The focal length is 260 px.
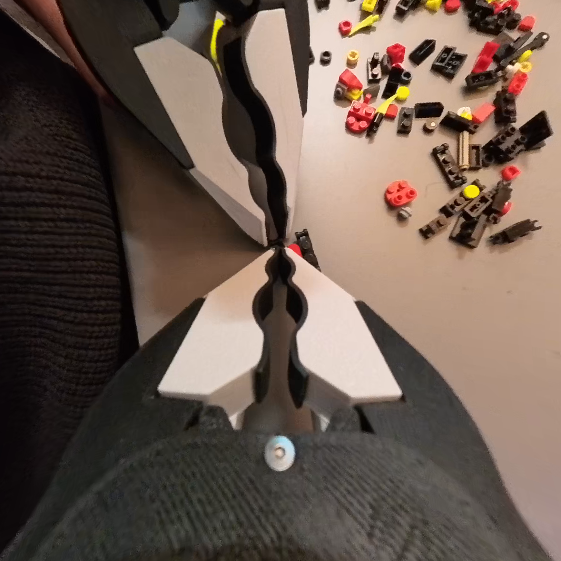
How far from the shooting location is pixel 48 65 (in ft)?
0.468

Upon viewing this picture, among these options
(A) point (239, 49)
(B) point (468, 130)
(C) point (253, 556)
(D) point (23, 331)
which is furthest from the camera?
(B) point (468, 130)

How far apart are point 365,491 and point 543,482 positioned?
178 millimetres

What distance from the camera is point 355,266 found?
16.1cm

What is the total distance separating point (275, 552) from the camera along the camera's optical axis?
4.0 centimetres

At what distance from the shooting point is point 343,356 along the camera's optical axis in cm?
7.4

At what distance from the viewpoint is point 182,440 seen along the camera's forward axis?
0.173 ft

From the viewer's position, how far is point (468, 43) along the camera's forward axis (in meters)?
0.170

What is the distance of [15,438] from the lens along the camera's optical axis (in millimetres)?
130

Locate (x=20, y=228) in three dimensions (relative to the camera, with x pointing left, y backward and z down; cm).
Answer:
(12.0, -12.0, -2.5)

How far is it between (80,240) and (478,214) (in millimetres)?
225

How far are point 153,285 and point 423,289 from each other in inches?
6.63

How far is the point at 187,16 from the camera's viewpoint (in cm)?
18.2

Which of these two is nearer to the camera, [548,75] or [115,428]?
[115,428]

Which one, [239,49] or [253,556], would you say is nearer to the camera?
[253,556]

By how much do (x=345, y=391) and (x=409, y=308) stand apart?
0.366ft

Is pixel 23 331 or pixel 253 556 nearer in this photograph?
pixel 253 556

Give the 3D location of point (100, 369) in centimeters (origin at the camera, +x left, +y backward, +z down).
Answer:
(9.9, -14.4, 4.9)

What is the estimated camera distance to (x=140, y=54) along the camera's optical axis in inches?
3.34

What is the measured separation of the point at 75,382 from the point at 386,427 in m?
0.155

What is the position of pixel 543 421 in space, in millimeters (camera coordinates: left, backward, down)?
(-147, -147, 79)

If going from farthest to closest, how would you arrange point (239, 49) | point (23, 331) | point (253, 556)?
point (23, 331) > point (239, 49) > point (253, 556)

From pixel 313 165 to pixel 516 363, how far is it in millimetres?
170
